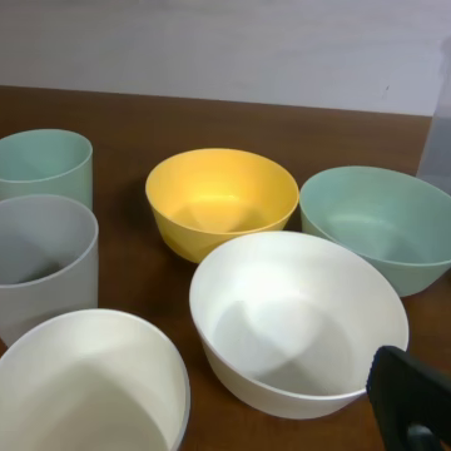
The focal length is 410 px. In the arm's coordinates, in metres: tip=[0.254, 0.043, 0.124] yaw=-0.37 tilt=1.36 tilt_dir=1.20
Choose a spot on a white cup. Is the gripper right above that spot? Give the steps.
White cup: pixel (21, 252)
Where the gripper would land: below the image
Offset right in the image ≈ -0.102 m
Offset up in the image ≈ 0.138 m
Image right, in the arm's axes = (cos(yaw), sin(yaw)) = (cos(-0.37), sin(-0.37)) = (0.932, -0.362)
Image up, in the arm's axes = (-sin(yaw), cos(yaw)) = (0.362, 0.932)
Move = offset right × image right + offset up × image up = -0.102 × (0.932, -0.362) + 0.138 × (0.362, 0.932) = (-0.045, 0.166) m
Goal = tip + move = (0.254, 0.043) + (-0.045, 0.166) = (0.209, 0.209) m
Distance to move = √((-0.045)² + 0.166²) = 0.172 m
Lined up (within 0.02 m)? 0.172 ≥ 0.02, so no
